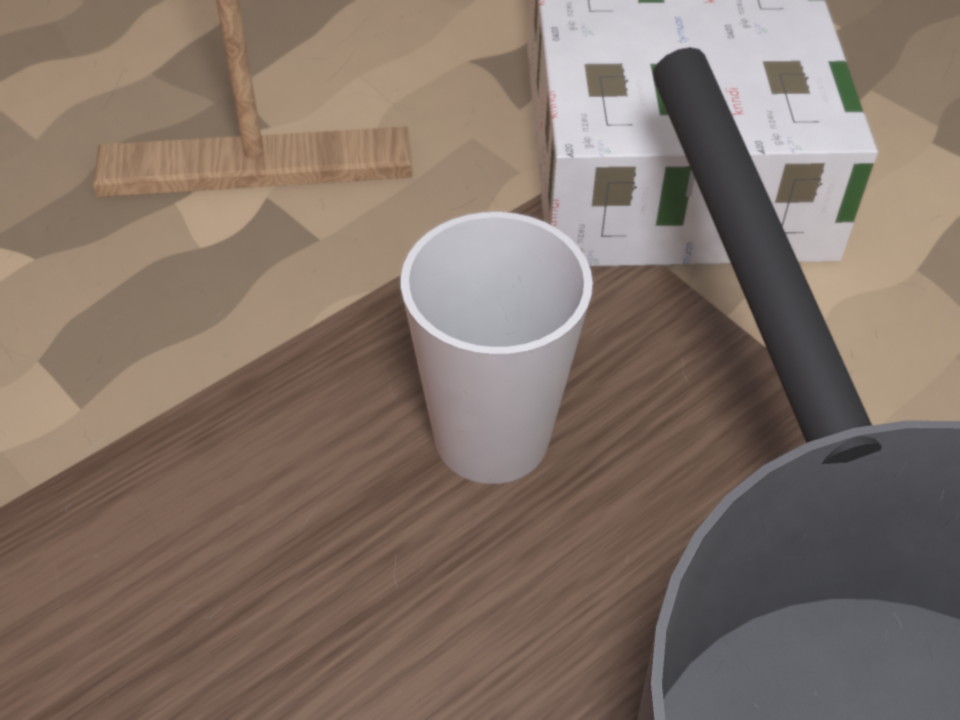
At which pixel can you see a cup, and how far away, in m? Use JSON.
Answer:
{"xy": [494, 305], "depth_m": 0.517}

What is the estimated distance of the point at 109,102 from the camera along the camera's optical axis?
2.230 ft

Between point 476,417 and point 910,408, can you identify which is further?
point 910,408

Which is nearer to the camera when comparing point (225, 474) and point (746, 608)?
point (746, 608)

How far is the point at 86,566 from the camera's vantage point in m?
0.500

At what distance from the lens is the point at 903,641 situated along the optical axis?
1.570 ft

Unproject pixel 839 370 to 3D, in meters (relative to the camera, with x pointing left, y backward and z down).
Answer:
(-0.120, -0.416, 0.004)

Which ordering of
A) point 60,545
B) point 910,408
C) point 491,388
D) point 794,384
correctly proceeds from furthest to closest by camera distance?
point 910,408, point 60,545, point 491,388, point 794,384

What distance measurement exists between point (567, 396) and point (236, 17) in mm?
229

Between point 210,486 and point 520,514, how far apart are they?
5.15 inches

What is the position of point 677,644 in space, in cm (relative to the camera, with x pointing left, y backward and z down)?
(-6.8, -43.1, 9.8)

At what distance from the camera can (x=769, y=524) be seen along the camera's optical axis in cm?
42.4

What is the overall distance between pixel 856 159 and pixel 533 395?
0.199 m

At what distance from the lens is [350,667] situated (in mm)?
474

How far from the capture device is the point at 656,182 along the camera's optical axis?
1.848 feet

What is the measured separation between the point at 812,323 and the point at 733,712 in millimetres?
148

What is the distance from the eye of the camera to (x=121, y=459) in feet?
1.747

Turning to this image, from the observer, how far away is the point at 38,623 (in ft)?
1.588
